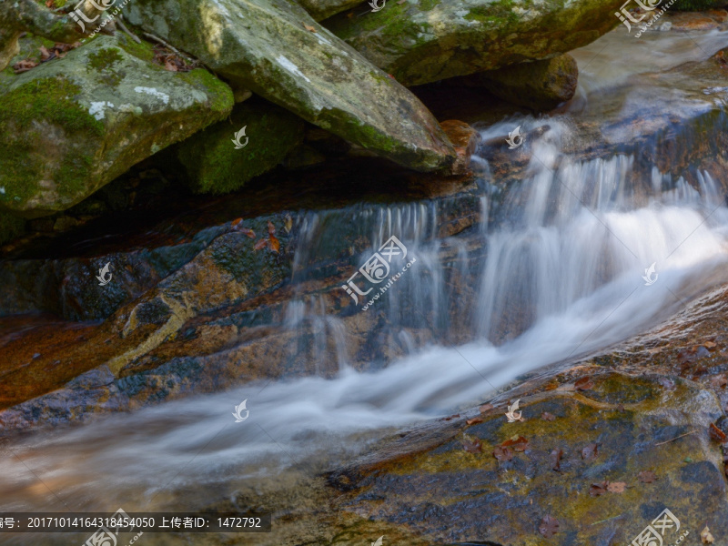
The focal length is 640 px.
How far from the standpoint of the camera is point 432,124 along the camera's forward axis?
6848mm

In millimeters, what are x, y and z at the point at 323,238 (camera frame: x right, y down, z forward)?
(-412, -348, 6566)

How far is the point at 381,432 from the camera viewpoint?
17.5 ft

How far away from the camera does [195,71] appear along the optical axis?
5.74 meters

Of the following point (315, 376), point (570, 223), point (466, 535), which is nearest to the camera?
point (466, 535)

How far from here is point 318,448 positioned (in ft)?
16.7

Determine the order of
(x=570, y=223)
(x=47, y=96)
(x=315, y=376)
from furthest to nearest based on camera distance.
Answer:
(x=570, y=223) → (x=315, y=376) → (x=47, y=96)

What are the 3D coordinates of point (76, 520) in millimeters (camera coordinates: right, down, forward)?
(-1822, 1575, 4125)

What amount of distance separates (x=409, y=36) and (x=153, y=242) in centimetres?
354

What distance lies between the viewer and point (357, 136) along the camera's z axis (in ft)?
20.0

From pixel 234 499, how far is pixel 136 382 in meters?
1.65

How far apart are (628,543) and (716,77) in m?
7.71

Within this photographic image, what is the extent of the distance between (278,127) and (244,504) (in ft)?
12.9

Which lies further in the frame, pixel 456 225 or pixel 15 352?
pixel 456 225

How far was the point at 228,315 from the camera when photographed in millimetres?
6070

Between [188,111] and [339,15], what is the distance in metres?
2.83

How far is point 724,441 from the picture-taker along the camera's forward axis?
424 centimetres

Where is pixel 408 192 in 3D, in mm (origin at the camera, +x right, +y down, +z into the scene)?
(478, -870, 6940)

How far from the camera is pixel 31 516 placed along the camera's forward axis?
13.6ft

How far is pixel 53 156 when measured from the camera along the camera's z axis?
5.03 m

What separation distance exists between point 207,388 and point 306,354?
0.95 meters

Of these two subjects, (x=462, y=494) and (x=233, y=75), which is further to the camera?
(x=233, y=75)

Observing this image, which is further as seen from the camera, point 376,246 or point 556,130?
point 556,130
